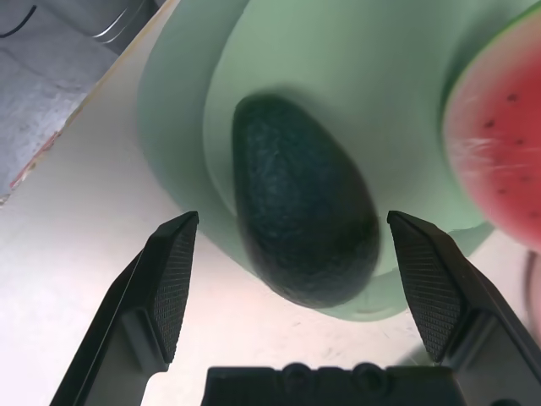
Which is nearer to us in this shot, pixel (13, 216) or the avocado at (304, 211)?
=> The avocado at (304, 211)
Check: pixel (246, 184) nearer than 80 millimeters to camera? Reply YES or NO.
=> NO
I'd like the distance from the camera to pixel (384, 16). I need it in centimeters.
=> 15.8 centimeters
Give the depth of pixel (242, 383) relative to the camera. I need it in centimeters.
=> 6.1 centimeters
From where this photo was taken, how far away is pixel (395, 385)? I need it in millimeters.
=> 60 millimeters
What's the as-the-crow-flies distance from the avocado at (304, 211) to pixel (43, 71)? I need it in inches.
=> 36.1 inches
